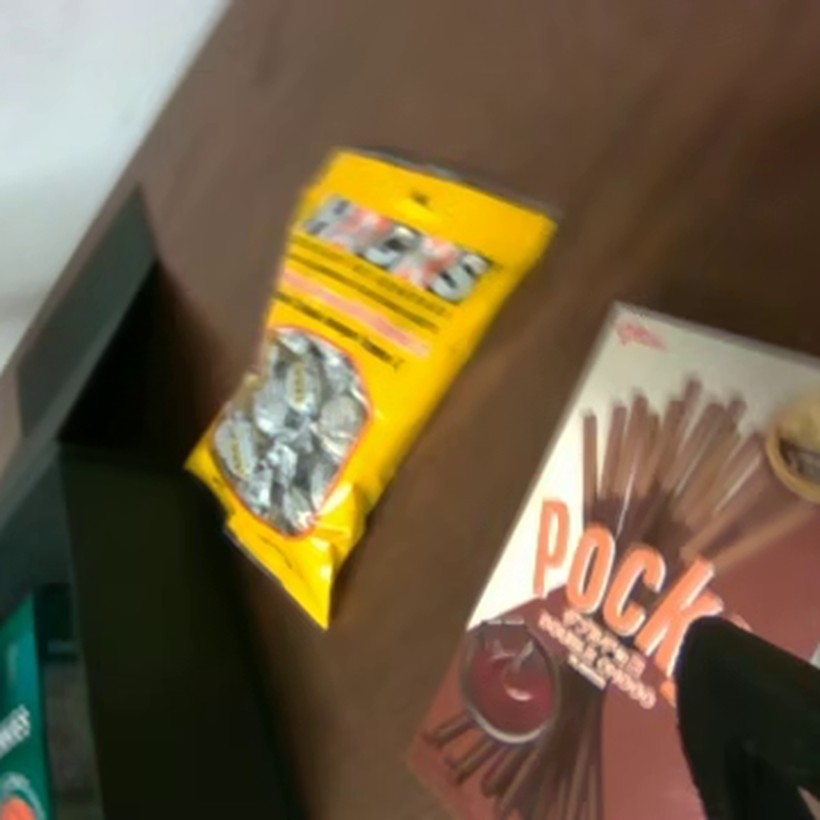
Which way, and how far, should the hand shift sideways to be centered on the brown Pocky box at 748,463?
right 9.8 cm

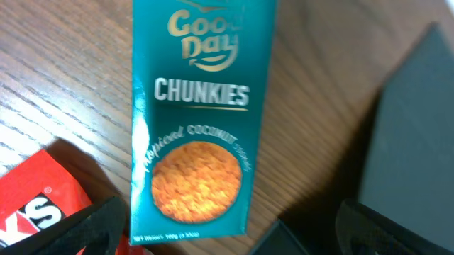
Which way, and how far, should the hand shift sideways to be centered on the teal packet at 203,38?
left 1.3 cm

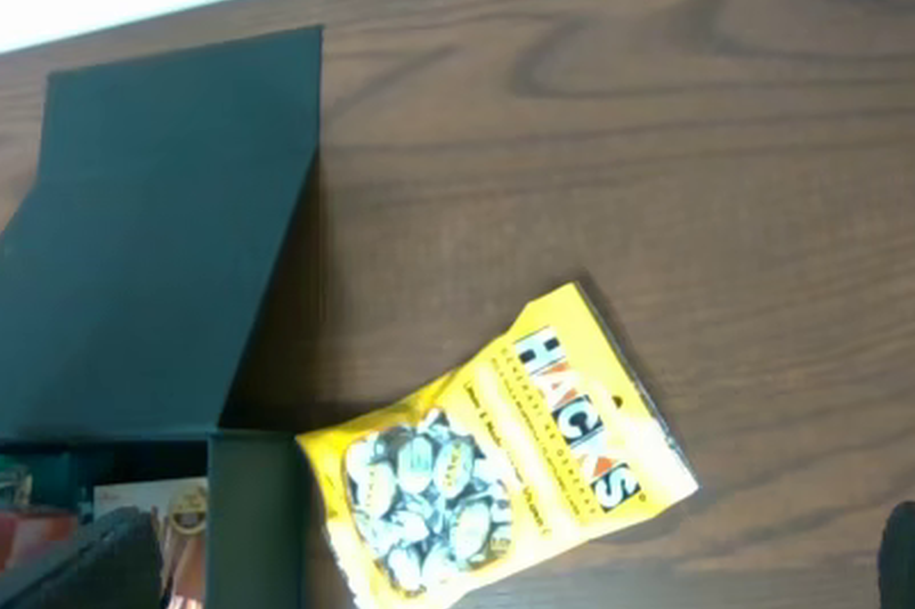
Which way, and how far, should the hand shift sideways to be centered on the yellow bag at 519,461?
right 0.3 cm

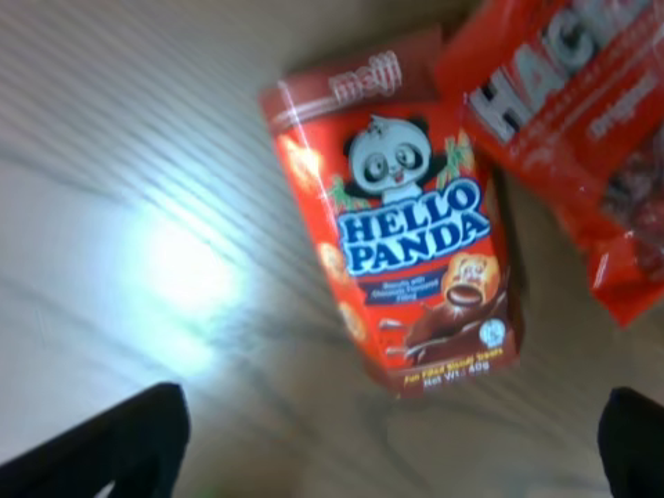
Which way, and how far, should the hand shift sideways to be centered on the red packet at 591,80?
right 7.4 cm

